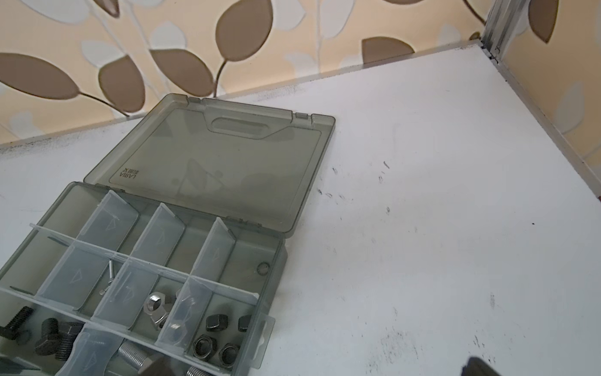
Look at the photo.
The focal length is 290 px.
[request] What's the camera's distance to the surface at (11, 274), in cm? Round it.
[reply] 34
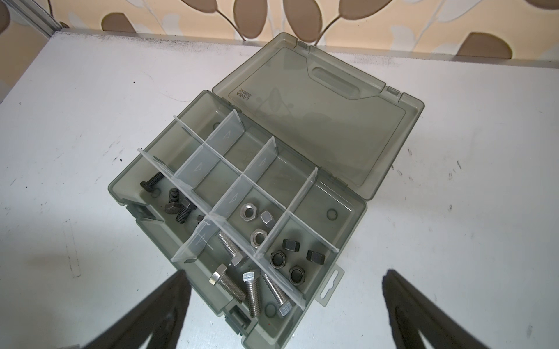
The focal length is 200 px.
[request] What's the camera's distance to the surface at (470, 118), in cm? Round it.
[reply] 32
